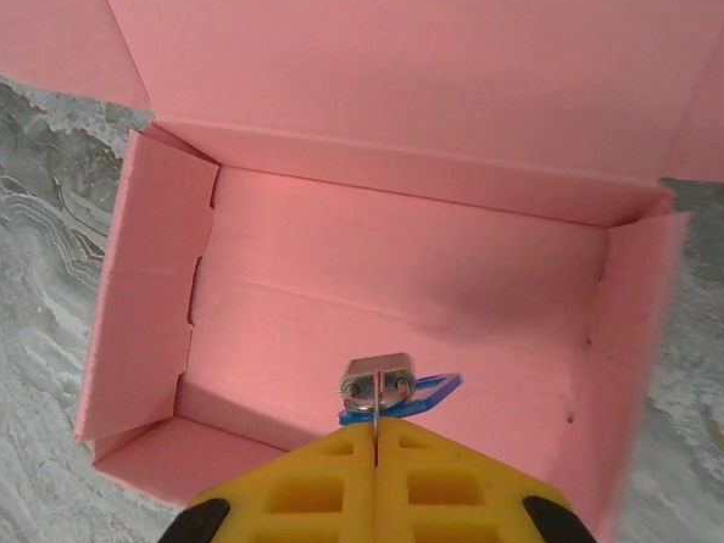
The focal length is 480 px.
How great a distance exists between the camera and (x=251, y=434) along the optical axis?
0.588ft

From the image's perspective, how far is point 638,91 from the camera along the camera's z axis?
96 mm

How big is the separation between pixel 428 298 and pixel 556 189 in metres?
0.056

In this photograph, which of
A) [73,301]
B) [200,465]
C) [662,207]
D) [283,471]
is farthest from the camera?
[73,301]

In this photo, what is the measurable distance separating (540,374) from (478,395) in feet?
0.070

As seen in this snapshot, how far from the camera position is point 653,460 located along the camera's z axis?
144 mm

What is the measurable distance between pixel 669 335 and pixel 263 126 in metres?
0.136

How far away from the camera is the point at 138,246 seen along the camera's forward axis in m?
0.154

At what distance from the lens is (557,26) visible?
0.092m

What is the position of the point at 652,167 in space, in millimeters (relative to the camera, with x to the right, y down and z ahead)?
(66, -24, 107)

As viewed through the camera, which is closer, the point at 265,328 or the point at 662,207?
the point at 662,207

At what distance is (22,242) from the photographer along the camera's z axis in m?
0.213

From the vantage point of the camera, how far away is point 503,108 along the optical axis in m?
0.109

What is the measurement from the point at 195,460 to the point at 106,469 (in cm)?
2.7

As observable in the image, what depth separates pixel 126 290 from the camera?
0.502 feet

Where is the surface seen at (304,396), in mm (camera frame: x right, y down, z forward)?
(-21, 46, 174)

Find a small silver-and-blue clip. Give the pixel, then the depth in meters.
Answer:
[386,385], 0.113 meters

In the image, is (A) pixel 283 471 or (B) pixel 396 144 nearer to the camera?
(A) pixel 283 471
